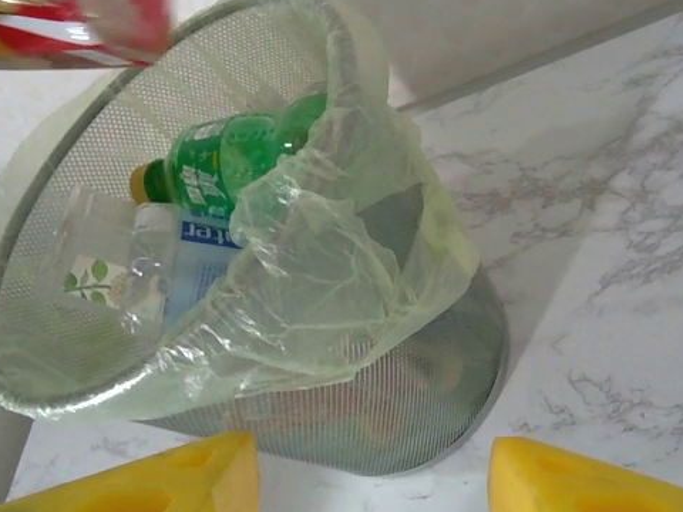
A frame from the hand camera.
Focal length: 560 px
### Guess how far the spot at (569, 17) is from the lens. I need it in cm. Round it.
56 cm

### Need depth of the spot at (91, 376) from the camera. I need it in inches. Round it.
14 in

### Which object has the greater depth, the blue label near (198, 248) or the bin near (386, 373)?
the bin

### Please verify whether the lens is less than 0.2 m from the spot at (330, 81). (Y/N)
N

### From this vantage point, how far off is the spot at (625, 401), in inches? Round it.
15 in

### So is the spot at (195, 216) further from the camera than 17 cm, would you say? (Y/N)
Y

